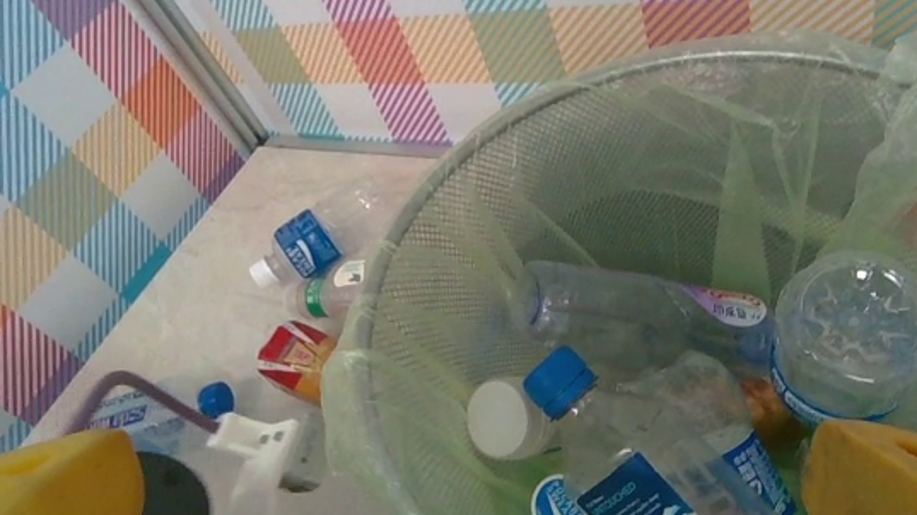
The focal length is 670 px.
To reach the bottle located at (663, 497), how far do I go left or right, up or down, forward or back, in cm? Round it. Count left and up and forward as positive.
[-8, -15, 12]
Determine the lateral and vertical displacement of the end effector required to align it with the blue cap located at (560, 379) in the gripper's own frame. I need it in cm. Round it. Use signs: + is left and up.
[-4, -13]
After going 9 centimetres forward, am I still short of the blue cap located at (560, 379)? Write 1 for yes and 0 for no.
1
